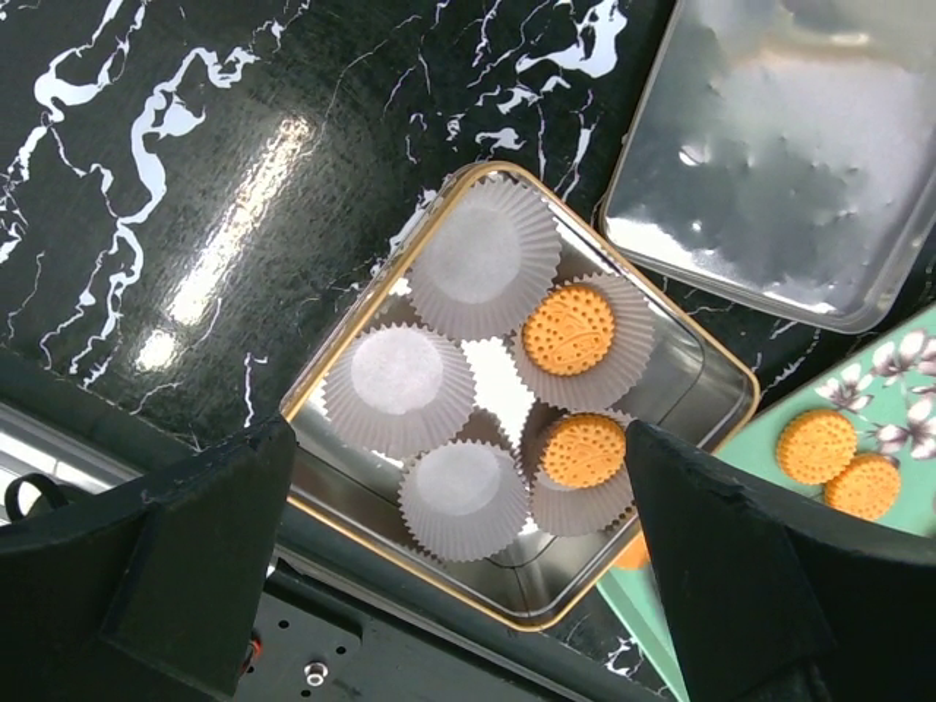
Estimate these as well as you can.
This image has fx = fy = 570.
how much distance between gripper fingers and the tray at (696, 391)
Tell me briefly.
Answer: The gap from the gripper tips to the tray at (696, 391) is around 22.1 cm.
